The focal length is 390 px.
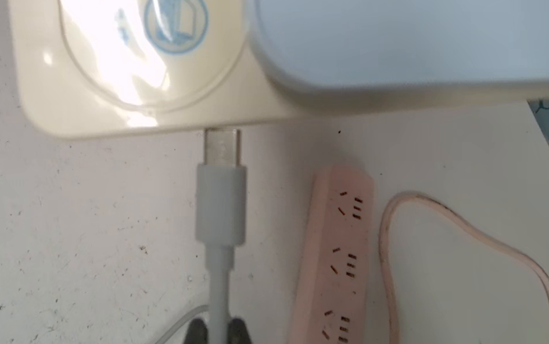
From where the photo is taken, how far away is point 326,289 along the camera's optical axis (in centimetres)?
31.0

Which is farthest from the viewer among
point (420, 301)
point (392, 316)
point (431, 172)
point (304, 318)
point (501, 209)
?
point (501, 209)

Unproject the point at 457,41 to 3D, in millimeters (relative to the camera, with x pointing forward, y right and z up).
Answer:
(80, 35, 24)

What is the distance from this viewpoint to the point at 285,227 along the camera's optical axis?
33.4cm

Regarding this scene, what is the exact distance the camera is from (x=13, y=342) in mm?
232

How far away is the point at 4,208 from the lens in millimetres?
238

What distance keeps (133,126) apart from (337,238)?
26.2 centimetres

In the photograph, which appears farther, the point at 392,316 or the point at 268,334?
the point at 392,316

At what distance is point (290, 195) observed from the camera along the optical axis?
34.2 centimetres

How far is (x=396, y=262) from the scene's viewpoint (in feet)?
1.249

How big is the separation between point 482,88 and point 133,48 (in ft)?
0.232

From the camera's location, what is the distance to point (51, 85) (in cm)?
7.5

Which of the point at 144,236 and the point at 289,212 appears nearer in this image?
the point at 144,236

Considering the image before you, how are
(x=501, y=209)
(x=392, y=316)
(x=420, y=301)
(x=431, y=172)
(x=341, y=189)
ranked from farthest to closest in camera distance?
(x=501, y=209), (x=431, y=172), (x=420, y=301), (x=392, y=316), (x=341, y=189)

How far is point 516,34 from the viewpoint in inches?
3.23

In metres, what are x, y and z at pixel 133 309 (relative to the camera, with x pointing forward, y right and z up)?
(0.269, -0.097, -0.086)

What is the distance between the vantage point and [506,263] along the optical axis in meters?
0.444

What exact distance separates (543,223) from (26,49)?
53.4 centimetres

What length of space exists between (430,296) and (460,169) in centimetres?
12.9

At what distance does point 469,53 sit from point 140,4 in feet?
0.215

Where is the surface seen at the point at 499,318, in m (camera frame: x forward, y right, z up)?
(0.425, 0.204, -0.123)

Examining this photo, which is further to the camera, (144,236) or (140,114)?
(144,236)
